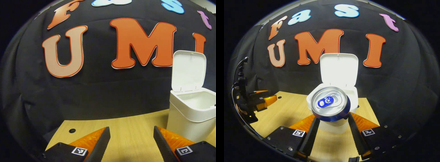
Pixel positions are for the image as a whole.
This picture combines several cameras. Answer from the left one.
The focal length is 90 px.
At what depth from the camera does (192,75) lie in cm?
27.0

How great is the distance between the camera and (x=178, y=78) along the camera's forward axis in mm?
291

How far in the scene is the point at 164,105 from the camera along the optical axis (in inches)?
19.26

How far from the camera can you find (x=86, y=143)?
0.09m

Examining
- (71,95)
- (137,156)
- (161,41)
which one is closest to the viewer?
(137,156)

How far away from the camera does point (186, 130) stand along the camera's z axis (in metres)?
0.16

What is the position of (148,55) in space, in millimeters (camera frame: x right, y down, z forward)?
(197, -152, 415)

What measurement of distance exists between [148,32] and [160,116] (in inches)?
23.07

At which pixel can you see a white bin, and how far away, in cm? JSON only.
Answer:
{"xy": [194, 110], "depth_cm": 13.3}

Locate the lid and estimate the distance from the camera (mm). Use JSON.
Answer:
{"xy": [188, 71], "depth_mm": 274}

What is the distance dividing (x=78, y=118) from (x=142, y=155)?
487 millimetres

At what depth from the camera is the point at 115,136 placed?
393mm

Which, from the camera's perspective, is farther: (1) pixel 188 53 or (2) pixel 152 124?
(2) pixel 152 124

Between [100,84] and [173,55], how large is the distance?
38.7 cm

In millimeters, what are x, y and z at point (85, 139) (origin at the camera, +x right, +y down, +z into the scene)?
(-38, 87, 98)

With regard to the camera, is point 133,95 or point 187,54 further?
point 133,95

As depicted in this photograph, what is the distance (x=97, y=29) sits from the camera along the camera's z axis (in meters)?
0.41

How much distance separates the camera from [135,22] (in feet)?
1.23

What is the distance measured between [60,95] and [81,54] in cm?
31.8
